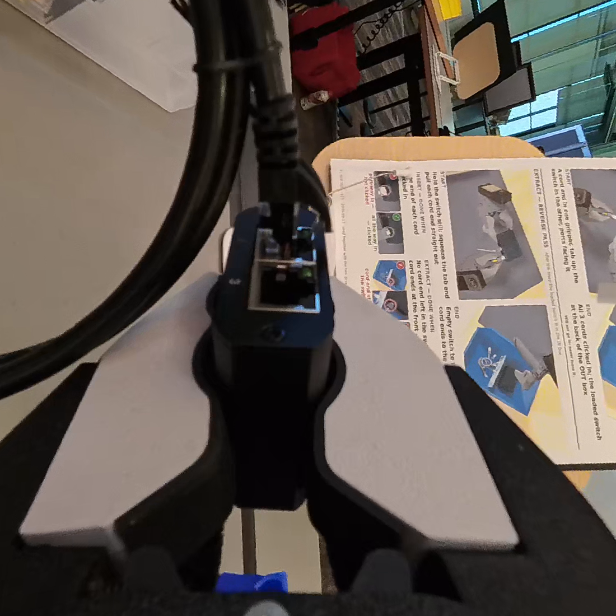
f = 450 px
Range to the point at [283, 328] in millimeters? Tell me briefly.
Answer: Close to 81 mm.
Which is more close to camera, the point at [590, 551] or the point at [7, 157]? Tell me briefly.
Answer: The point at [590, 551] sits closer.
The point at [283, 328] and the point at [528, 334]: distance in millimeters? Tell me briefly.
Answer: Roughly 393 mm in a straight line.
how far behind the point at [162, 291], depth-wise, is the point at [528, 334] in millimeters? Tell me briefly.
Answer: Something like 330 mm.
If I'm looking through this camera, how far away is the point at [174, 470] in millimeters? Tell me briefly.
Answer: The point at [174, 470] sits about 68 mm away.
